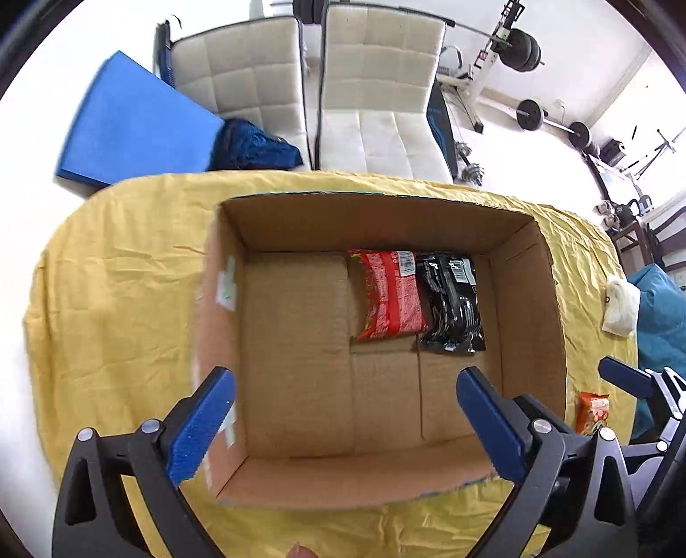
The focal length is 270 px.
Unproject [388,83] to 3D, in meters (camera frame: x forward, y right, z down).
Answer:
(0.732, 0.154, -0.655)

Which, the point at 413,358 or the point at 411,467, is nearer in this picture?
the point at 411,467

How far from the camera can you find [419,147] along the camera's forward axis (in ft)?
2.541

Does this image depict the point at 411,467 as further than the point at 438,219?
No

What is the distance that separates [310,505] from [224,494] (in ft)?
0.224

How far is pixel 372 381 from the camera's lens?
27.3cm

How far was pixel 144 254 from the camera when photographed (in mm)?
289

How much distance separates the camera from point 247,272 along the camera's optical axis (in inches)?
11.44

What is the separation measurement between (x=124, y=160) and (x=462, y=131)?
1726 mm

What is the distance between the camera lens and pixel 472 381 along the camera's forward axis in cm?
9.3

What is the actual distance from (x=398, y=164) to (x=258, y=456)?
0.771 meters

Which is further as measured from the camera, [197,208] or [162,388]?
[197,208]

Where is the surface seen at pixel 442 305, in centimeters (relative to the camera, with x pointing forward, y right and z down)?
(27.8, 10.7, 2.8)

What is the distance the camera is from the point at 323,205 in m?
0.226

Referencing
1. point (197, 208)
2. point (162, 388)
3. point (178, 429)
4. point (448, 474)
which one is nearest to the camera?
point (178, 429)

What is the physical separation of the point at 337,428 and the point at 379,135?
0.814 m

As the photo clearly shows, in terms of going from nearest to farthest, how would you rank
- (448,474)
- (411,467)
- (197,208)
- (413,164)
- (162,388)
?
(448,474) → (411,467) → (162,388) → (197,208) → (413,164)

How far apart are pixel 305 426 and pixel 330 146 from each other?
735 millimetres

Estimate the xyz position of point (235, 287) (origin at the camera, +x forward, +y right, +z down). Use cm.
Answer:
(25.6, -10.7, 0.8)

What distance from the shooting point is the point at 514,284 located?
27.6 cm

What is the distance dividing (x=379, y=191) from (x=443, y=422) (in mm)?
289

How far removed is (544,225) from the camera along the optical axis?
361 mm

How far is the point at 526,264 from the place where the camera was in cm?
25.4
